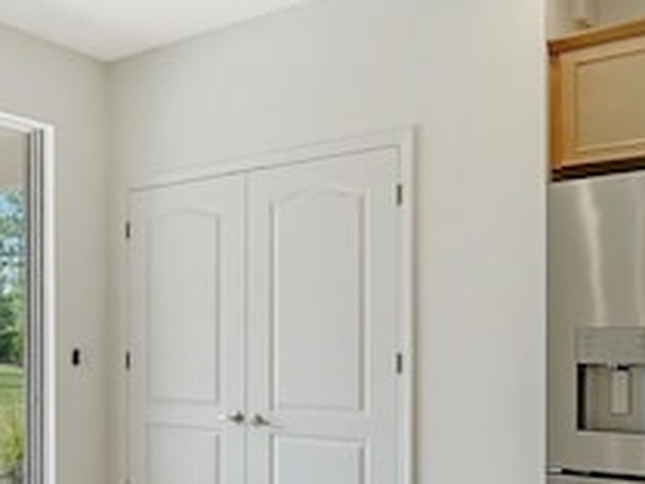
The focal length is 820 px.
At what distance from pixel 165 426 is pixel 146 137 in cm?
170

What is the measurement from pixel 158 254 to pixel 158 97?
2.99 ft

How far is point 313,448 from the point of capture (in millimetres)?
4220

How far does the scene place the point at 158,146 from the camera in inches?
188

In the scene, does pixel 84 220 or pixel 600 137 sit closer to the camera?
pixel 600 137

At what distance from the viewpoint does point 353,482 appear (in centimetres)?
410

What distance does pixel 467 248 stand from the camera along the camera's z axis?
401 centimetres

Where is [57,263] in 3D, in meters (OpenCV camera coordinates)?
(-1.49, 0.11, 4.45)

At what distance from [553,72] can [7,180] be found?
9.82 ft

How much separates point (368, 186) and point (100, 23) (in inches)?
65.2

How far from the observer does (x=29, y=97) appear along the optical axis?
4.33 metres

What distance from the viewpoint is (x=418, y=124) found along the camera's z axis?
4.14 m

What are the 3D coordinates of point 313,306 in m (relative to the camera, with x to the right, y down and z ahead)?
(-0.08, 0.33, 4.29)

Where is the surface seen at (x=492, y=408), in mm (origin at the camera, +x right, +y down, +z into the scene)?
(674, 733, 3880)

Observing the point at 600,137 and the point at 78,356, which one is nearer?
the point at 600,137

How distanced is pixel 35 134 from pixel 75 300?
991 millimetres

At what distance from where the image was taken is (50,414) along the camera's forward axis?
434 cm

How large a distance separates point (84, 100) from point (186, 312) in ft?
4.62

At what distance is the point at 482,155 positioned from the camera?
401 centimetres

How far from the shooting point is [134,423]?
15.4 ft
